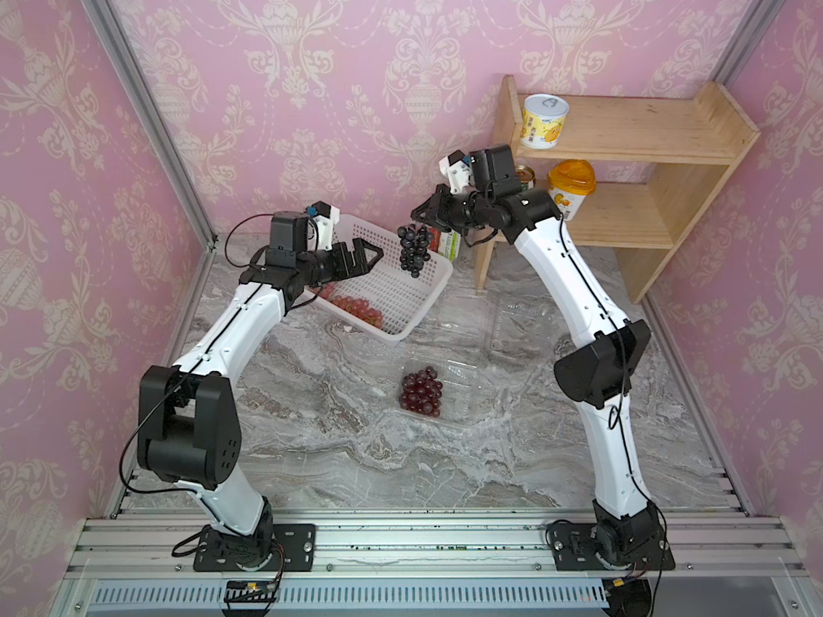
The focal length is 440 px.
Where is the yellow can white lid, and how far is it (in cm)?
(543, 116), 72.8 cm
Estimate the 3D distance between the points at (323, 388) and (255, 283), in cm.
40.3
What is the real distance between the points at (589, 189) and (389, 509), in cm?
73.5
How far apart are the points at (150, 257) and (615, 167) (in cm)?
113.5
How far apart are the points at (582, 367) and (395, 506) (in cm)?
44.9
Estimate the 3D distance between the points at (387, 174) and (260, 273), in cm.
56.1
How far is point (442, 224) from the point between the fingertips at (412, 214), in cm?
10.1
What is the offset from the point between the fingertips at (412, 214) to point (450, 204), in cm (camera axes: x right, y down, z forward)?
6.2, -0.4, -9.1
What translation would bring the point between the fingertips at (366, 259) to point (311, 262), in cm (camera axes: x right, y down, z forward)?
-8.5, 0.9, -12.7
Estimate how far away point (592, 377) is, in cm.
56.4
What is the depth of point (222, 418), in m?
0.46
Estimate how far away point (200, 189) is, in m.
1.15
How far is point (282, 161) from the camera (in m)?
1.08
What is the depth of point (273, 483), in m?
0.82
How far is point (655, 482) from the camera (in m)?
0.83
